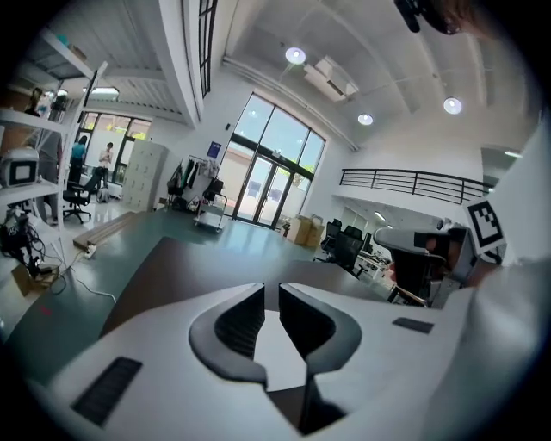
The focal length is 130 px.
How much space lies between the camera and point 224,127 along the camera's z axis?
326.3 centimetres

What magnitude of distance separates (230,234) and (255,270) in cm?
263.9

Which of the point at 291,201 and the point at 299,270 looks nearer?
the point at 299,270

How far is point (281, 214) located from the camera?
17.137ft

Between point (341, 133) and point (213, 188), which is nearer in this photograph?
point (213, 188)

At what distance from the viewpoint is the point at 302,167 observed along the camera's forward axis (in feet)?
16.501

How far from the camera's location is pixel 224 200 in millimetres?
4078

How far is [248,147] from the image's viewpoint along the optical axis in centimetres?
393.5

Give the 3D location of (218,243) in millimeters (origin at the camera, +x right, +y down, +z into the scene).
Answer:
(-1077, 445, 2358)

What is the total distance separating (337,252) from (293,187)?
361.8cm

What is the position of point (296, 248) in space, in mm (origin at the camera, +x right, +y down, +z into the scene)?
(673, 870, 3897)

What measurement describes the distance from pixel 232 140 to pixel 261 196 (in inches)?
84.25

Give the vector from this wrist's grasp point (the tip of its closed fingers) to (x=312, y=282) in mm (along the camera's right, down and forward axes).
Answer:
(188, 271, 518)

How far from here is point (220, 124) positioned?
318.7cm

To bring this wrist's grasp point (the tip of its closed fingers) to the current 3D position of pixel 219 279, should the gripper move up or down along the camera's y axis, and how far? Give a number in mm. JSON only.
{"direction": "down", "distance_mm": 161}

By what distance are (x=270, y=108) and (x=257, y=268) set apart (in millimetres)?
5323

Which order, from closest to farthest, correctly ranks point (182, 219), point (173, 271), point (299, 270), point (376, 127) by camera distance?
1. point (173, 271)
2. point (299, 270)
3. point (182, 219)
4. point (376, 127)

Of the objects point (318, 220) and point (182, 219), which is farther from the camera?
point (318, 220)

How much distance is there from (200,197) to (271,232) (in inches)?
105.09

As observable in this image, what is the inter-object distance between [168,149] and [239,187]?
2.449m

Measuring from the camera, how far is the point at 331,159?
5190 mm

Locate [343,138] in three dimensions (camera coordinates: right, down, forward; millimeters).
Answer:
(2982, -3573, 4741)

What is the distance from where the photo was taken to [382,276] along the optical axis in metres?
4.129

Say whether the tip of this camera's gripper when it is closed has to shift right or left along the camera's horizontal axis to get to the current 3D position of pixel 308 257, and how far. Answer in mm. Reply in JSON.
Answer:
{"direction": "right", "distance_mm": 944}

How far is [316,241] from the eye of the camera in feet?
15.236

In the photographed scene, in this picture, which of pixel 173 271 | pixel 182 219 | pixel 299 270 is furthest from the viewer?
pixel 182 219

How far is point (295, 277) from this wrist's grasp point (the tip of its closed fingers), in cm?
57.8
